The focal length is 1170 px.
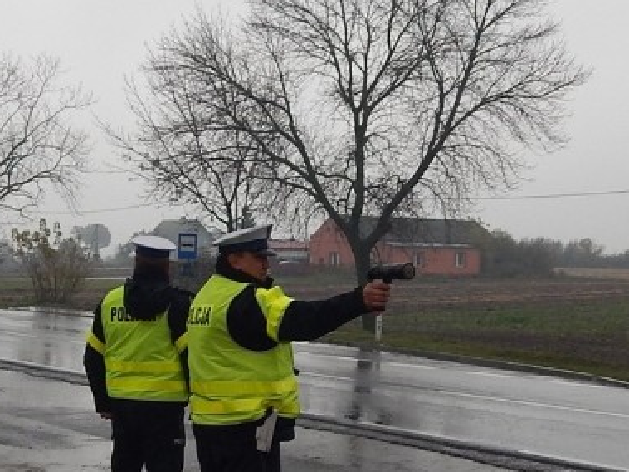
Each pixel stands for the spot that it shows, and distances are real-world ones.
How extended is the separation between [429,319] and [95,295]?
2177 centimetres

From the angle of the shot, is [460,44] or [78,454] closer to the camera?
[78,454]

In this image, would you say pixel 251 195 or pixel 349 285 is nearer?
pixel 251 195

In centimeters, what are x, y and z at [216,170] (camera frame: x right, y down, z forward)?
(-268, -179, 3266)

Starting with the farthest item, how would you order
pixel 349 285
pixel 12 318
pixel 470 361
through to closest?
pixel 349 285
pixel 12 318
pixel 470 361

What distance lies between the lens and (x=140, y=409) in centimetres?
658

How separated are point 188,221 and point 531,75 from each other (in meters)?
13.7

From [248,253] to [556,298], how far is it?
167 feet

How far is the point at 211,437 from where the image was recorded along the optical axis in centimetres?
546

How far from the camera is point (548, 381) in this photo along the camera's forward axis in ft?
63.8

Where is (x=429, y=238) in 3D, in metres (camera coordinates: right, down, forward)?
(3.36, 0.08, 34.21)

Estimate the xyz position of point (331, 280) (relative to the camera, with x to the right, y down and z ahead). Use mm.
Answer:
(1032, 2705, 71715)

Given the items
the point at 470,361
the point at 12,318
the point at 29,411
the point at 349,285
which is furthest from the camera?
the point at 349,285

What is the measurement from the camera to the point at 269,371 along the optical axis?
537 centimetres

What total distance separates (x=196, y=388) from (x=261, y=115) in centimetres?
2662

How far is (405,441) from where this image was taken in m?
12.4

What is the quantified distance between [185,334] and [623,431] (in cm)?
824

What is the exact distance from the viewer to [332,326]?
16.6 ft

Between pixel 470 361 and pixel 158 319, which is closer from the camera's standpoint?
pixel 158 319

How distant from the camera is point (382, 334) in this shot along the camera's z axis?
30.5 meters

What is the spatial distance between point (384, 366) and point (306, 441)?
373 inches

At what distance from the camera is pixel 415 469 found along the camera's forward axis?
422 inches

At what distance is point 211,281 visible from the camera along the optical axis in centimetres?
564
